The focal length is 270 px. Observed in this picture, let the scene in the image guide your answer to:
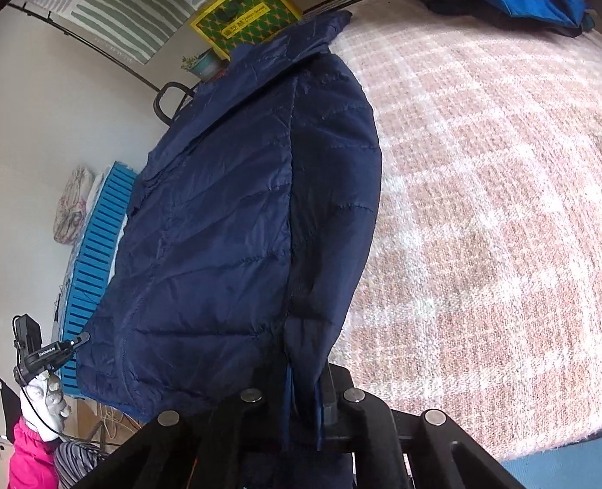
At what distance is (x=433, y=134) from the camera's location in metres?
0.160

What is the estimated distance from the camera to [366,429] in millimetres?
58

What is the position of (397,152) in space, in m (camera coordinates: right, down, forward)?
(0.066, -0.066, 0.171)

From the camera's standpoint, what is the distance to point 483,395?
86 millimetres

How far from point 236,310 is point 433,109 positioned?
21.0 cm

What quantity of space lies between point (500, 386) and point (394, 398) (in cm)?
5.5

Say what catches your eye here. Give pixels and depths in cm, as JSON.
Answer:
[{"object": "blanket", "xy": [487, 215], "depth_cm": 12.0}]

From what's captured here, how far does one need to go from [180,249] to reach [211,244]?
65 millimetres

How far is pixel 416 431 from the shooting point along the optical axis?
0.060 meters

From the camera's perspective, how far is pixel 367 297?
0.143 metres

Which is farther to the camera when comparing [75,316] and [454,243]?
[75,316]

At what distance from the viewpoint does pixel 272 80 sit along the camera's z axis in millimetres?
288

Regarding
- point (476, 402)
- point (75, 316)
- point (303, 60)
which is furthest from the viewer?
point (75, 316)

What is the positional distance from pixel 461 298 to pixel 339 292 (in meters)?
0.062

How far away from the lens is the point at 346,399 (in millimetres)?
73

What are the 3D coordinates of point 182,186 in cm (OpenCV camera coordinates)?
(-15.5, -8.0, 32.5)

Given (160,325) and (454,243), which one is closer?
(454,243)

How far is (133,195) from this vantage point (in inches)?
20.49
